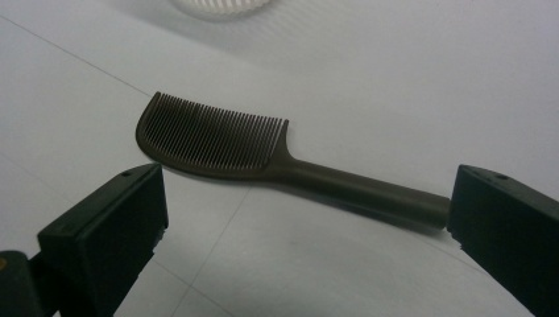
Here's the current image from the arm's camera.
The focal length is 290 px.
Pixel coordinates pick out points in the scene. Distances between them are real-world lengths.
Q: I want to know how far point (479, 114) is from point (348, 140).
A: 9.0 centimetres
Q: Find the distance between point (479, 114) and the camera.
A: 19.2 centimetres
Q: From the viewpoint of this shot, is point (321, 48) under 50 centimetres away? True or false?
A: true
